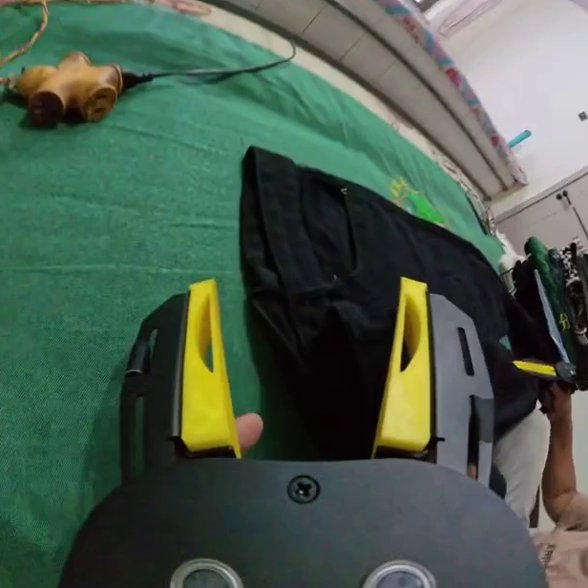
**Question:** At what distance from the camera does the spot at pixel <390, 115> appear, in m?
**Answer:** roughly 0.641 metres

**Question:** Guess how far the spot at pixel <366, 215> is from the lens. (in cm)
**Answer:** roughly 28.5 centimetres

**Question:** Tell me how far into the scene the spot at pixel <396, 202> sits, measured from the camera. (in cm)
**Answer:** roughly 39.4 centimetres

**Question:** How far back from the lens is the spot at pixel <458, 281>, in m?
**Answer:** roughly 0.409 metres

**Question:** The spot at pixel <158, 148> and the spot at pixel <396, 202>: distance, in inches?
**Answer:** roughly 13.7 inches

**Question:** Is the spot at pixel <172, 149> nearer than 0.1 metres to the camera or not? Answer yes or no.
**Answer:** no

